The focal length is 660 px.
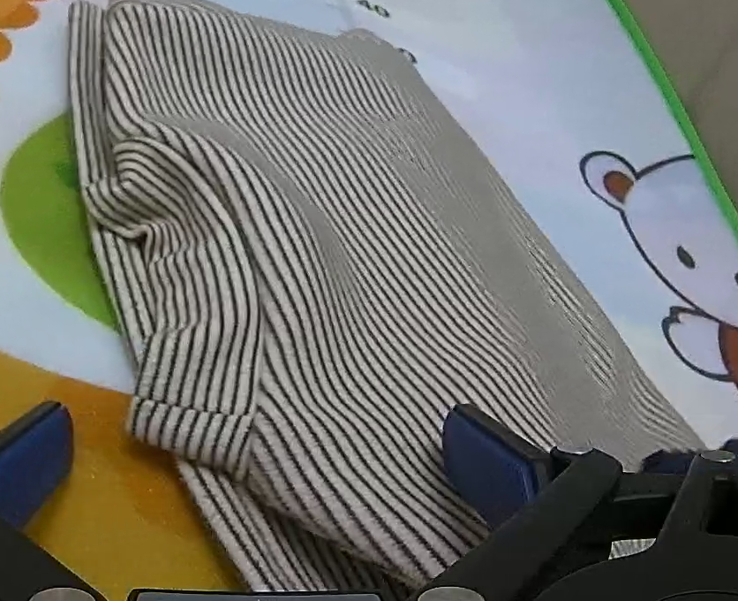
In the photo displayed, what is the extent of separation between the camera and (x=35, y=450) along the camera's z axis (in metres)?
0.106

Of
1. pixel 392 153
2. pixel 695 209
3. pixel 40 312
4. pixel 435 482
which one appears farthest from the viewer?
pixel 695 209

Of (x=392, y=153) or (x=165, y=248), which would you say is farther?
(x=392, y=153)

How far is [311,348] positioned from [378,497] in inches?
1.62

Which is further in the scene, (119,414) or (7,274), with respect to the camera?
(7,274)

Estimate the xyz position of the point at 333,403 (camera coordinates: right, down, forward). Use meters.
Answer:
(-0.008, 0.024, 0.150)

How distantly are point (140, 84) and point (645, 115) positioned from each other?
43.1cm

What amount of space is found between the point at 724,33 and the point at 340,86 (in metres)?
0.396

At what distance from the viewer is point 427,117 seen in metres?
0.276

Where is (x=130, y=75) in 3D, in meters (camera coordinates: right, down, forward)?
(-0.079, -0.076, 0.203)

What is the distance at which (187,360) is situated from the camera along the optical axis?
151mm

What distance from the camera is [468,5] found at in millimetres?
591

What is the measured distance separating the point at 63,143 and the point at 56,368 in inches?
4.00

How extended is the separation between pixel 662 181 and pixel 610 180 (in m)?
0.046

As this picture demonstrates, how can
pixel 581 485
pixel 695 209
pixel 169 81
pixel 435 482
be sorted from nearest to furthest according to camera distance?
pixel 581 485 → pixel 435 482 → pixel 169 81 → pixel 695 209

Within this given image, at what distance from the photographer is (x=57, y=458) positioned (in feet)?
0.378

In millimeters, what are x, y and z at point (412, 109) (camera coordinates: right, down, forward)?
(20, -80, 272)

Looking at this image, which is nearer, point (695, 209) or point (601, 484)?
point (601, 484)

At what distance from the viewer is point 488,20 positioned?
58.0 cm

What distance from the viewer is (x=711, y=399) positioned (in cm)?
33.3

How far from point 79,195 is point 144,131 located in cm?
3.9

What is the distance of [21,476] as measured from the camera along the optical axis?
0.330 feet

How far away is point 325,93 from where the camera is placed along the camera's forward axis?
24.2 cm
